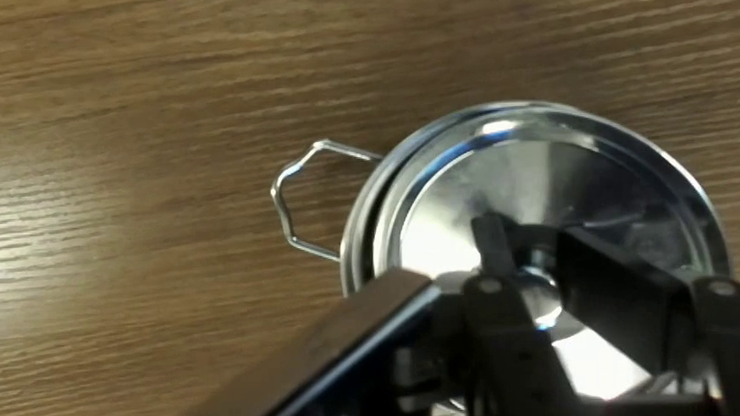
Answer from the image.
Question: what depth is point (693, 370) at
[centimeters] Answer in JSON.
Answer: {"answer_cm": 9.2}

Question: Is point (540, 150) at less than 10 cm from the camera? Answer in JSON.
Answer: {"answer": false}

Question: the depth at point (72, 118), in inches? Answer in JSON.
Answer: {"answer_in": 8.6}

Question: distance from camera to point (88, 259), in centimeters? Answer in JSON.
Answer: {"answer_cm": 23.6}

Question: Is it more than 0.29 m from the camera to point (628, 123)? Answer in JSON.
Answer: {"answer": false}

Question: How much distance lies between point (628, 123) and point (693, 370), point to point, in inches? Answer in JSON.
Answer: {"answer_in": 4.3}

